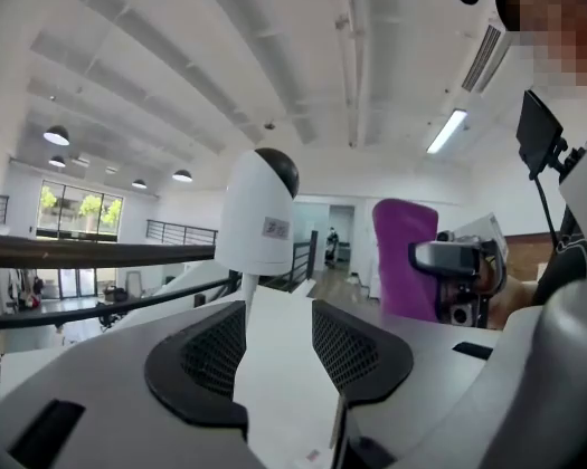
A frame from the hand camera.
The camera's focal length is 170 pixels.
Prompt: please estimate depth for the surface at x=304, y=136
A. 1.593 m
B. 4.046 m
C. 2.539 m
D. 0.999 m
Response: B

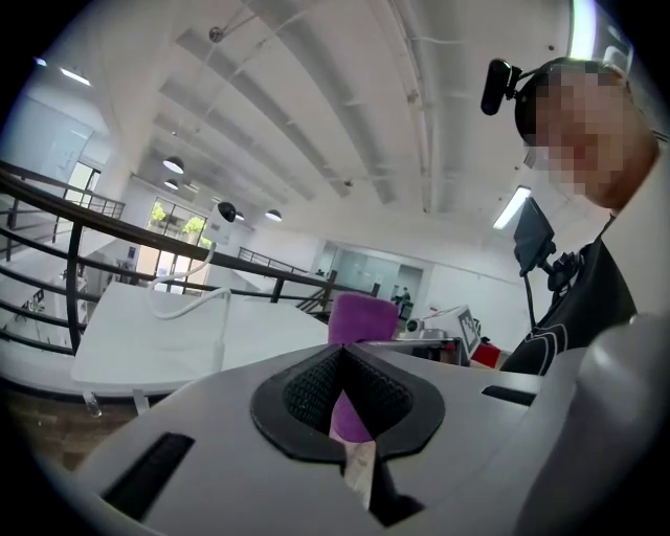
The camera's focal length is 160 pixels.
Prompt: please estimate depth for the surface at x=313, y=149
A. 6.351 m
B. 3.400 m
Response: B

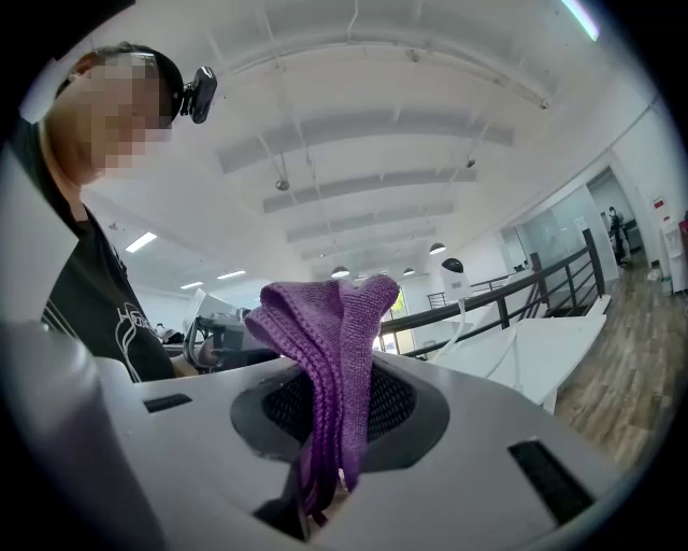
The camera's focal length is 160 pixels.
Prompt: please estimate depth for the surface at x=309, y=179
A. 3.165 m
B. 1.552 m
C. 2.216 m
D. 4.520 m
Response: A

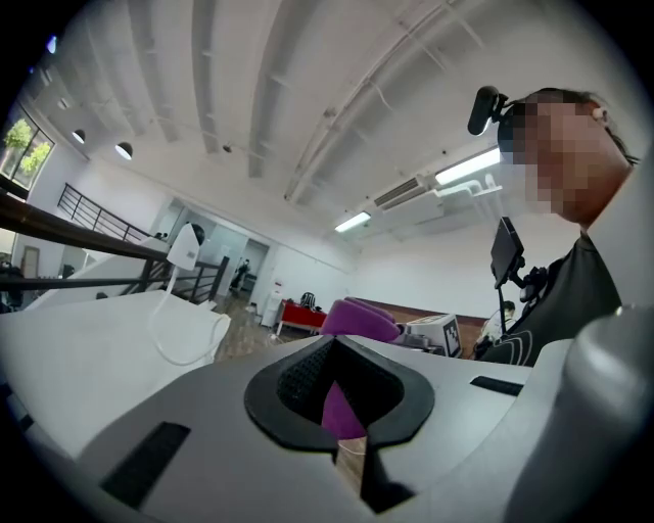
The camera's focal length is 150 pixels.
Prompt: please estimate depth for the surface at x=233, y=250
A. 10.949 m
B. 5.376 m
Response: B

